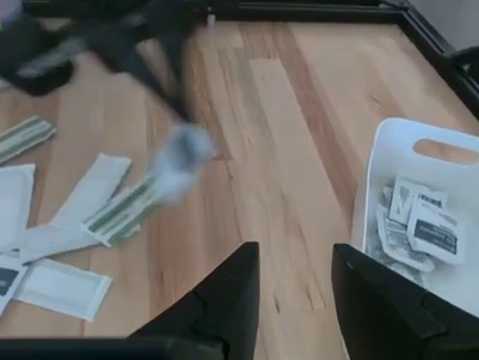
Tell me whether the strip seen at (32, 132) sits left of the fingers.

Yep.

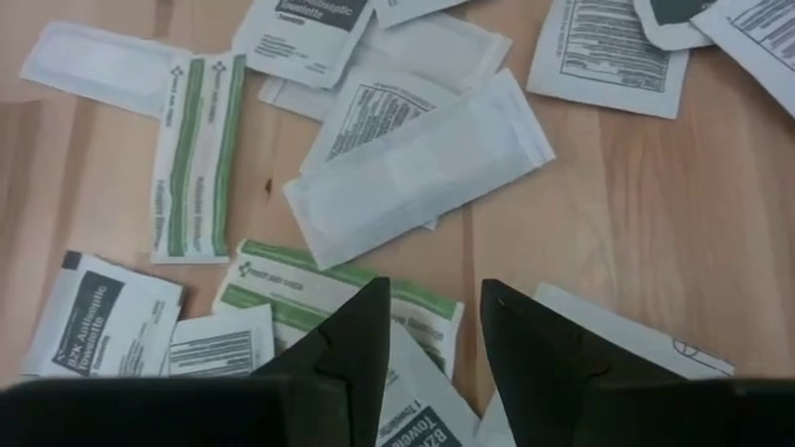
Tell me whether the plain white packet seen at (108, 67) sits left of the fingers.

Yep.

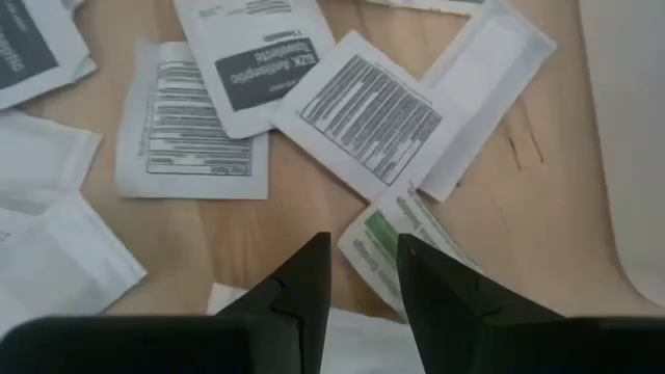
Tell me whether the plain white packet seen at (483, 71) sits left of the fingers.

Nope.

